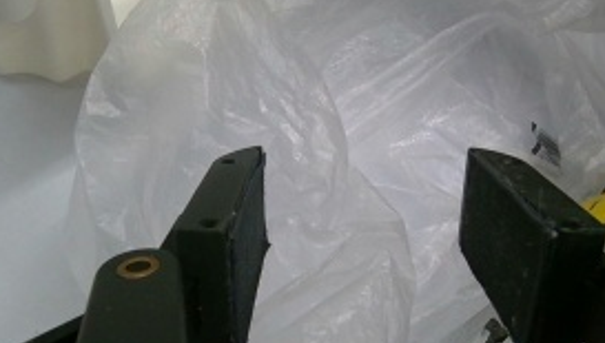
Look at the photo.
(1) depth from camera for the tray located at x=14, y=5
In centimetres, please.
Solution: 14.4 cm
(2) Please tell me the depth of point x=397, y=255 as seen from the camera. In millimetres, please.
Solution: 208 mm
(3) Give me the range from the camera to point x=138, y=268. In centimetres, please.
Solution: 7.3 cm
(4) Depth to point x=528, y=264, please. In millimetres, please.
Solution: 81 mm
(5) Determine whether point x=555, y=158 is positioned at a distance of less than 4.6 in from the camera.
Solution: no
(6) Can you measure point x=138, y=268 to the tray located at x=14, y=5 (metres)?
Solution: 0.113 m
